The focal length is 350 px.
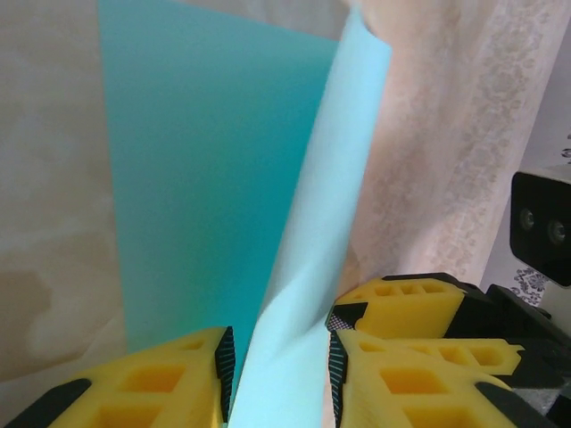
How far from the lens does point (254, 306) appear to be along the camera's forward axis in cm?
12.0

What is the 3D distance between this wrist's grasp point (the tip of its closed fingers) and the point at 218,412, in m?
0.023

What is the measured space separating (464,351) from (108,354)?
11.5 cm

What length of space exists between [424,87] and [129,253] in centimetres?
15.4

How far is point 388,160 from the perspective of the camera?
0.533 feet

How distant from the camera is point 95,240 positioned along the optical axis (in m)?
0.072

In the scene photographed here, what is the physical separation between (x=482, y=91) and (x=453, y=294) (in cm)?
15.8

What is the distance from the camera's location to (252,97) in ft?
0.297

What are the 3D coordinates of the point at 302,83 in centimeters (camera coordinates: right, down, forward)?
(0.7, -3.9, 10.3)

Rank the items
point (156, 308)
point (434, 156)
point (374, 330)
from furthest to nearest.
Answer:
point (434, 156)
point (374, 330)
point (156, 308)

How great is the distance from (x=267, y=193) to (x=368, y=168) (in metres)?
0.062

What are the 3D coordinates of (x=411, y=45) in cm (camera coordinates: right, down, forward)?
(5.5, -7.2, 14.5)

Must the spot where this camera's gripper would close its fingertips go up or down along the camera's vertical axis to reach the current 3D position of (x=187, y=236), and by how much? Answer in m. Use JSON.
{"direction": "up", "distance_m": 0.029}

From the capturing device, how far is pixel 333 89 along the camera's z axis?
0.113 meters

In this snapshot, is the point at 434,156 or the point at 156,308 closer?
the point at 156,308

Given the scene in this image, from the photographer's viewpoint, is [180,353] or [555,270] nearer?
[180,353]

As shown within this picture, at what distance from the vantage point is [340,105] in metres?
0.118

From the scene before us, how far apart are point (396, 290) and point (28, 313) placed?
0.151 m

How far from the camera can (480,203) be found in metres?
0.360

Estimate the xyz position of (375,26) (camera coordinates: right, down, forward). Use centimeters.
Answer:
(3.3, -6.7, 12.2)

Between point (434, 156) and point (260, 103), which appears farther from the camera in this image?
point (434, 156)

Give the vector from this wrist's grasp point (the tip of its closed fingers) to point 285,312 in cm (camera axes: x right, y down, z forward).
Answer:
(0.1, 0.1, 3.8)

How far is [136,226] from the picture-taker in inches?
3.05

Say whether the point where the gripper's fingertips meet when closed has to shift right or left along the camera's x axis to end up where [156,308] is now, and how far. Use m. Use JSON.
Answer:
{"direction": "left", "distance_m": 0.032}

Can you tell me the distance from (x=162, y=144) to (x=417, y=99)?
0.134m

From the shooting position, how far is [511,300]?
0.524 ft

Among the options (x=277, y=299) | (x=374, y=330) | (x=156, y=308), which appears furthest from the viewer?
(x=374, y=330)
